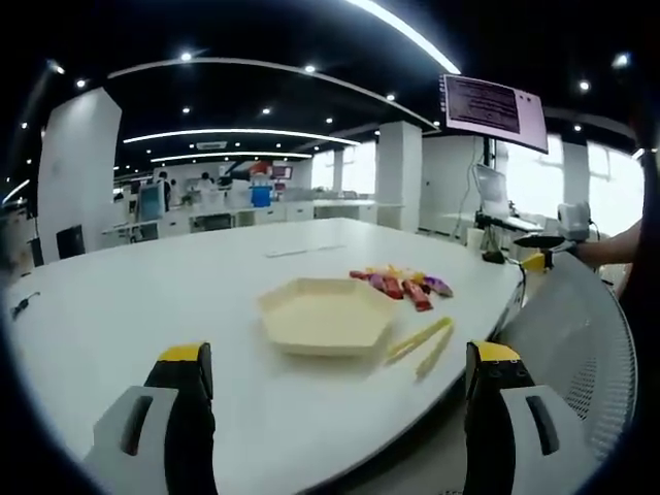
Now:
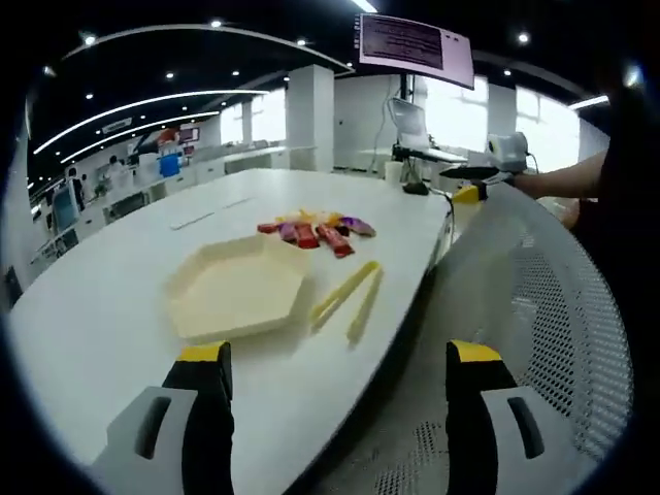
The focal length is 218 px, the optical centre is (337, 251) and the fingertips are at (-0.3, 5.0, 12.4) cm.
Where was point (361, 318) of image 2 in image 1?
[431, 360]
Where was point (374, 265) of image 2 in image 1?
[448, 321]
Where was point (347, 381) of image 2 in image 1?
[408, 406]
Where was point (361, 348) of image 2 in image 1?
[427, 382]
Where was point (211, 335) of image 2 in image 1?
[301, 347]
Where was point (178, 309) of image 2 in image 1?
[273, 321]
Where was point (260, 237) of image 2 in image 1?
[352, 281]
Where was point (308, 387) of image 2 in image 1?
[375, 405]
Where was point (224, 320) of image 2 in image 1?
[312, 339]
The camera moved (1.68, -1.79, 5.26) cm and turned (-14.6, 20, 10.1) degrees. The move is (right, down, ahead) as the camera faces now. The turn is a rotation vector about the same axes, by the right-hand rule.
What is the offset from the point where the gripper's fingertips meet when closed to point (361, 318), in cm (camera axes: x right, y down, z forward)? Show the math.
Match in image 1: (431, 360)
Lens distortion: too large to triangulate
Depth: about 23.5 cm
Right of the camera: about 2.7 cm
Down from the camera: about 7.5 cm
Offset = (right, down, depth) - fingertips = (2.7, 7.5, 23.5) - (-0.3, 5.0, 12.4) = (3.0, 2.5, 11.1) cm
Between the fingers? no
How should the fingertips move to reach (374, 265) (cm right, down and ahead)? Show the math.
Match in image 1: (448, 321)
Lens distortion: too large to triangulate
Depth: about 31.6 cm
Right of the camera = (x - centre x) * depth / focal length = (374 - 337) * 31.6 / 218 = 5.4 cm
Down from the camera = (y - centre y) * depth / focal length = (265 - 251) * 31.6 / 218 = 2.0 cm
Offset = (right, down, depth) - fingertips = (5.4, 2.0, 31.6) - (-0.3, 5.0, 12.4) = (5.7, -3.0, 19.2) cm
Between the fingers? no
